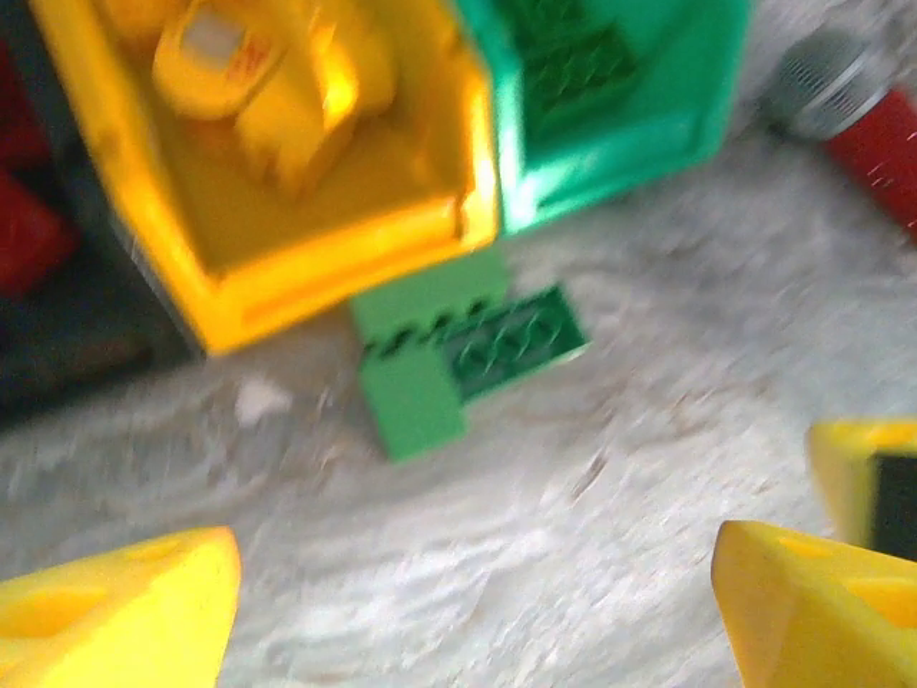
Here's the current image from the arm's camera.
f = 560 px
On which side of the green lego @ (x=573, y=59), right or left as the camera sees it, should a brace go so it doesn't tip when the gripper pulls it sideways? left
If the green lego @ (x=573, y=59) slid a bit leftward in the camera's view, would the room between it and the gripper become larger or smaller? smaller
If one arm comes in from the left edge of the photo and another from the right, which arm is nearer to the yellow container @ (x=274, y=274), right or left? left
Pulling the green container @ (x=631, y=144) to centre it in the picture: is the trailing edge its right or left side? right
